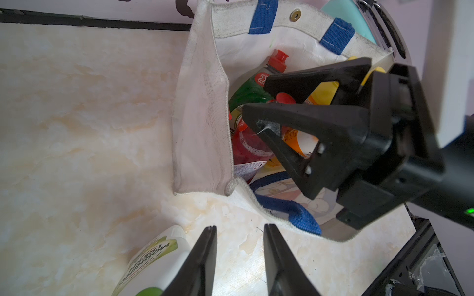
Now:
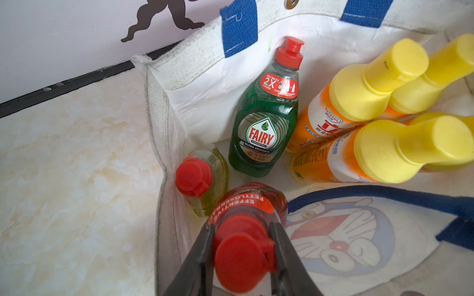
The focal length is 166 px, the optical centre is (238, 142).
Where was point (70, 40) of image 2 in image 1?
out of view
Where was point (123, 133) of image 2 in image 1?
[98, 87]
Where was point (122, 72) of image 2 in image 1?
[108, 28]
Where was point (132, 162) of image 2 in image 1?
[104, 118]
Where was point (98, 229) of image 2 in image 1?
[43, 182]
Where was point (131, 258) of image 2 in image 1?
[83, 219]
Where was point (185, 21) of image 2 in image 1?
[185, 9]
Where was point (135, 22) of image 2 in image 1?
out of view
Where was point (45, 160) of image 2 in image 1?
out of view
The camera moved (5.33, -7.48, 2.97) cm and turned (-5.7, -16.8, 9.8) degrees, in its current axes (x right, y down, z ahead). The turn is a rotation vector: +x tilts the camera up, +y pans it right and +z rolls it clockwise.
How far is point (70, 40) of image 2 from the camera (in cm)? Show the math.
Same point in image 1: out of view, so can't triangulate
Depth by eye ≈ 30.6 cm
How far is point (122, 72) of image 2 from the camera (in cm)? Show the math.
Same point in image 1: (108, 28)
Lens distortion: small, but non-square pixels can throw off triangulation
Depth by eye ≈ 35.6 cm
